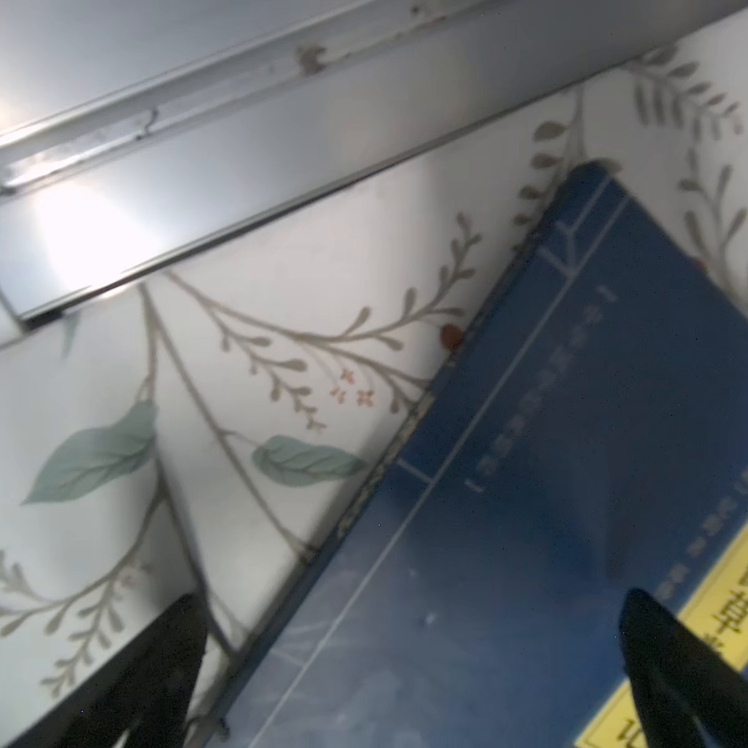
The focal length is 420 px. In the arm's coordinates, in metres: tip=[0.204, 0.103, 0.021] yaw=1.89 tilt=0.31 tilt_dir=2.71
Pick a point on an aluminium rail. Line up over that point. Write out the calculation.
Aluminium rail: at (199, 161)
Going straight down, the gripper lands at: (408, 610)
Offset right in the picture ≈ -0.038 m
Offset up in the picture ≈ 0.089 m
Picture right, in the arm's axes = (cos(yaw), sin(yaw)) = (cos(1.89), sin(1.89)) = (-0.314, 0.949)
Picture up, in the arm's axes = (-sin(yaw), cos(yaw)) = (-0.949, -0.314)
Move = offset right · picture right + offset up · picture up = -0.038 · (-0.314, 0.949) + 0.089 · (-0.949, -0.314) = (-0.073, -0.064) m
Goal = tip + move = (0.204, 0.103) + (-0.073, -0.064) = (0.131, 0.039) m
Distance to move = √((-0.073)² + (-0.064)²) = 0.097 m
Lined up before moving (within 0.02 m)? 0.097 ≥ 0.02, so no
